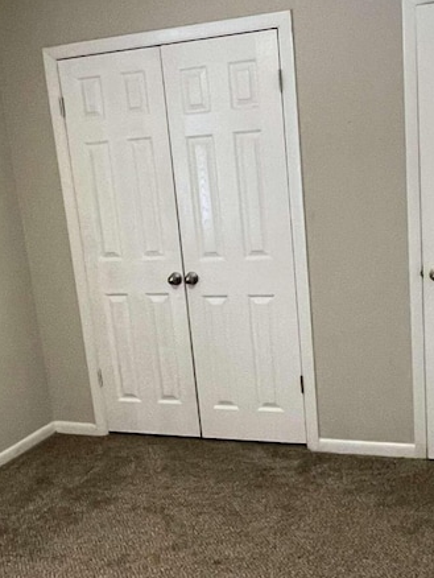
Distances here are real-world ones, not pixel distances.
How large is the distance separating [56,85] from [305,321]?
1.71 metres

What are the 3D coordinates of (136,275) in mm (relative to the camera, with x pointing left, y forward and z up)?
(413, 3857, 67)

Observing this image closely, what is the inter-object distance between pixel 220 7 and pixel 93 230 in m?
1.26

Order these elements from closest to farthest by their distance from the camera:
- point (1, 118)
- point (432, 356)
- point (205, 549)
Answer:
1. point (205, 549)
2. point (432, 356)
3. point (1, 118)

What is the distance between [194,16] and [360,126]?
0.92m

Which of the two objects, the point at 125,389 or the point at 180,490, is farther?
the point at 125,389

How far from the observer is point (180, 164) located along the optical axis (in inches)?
143

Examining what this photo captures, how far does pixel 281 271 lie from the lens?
353cm

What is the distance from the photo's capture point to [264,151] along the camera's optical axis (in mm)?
3458

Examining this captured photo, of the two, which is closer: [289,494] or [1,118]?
[289,494]

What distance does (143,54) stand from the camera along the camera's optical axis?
11.8ft

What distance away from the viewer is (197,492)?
3.30 metres

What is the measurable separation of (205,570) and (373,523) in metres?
0.71

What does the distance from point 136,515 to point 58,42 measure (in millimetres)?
2301

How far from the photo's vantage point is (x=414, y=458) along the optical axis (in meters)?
3.42

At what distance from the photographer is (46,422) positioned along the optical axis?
165 inches

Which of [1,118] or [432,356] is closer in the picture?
[432,356]

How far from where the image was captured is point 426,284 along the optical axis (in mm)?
3250

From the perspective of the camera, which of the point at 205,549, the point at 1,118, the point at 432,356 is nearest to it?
the point at 205,549

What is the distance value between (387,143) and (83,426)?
2.24 metres

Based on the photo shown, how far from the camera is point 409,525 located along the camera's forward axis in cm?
281

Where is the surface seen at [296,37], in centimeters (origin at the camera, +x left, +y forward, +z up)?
(-35, 330, 109)

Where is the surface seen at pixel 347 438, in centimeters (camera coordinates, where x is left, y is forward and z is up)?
(-64, 357, -73)
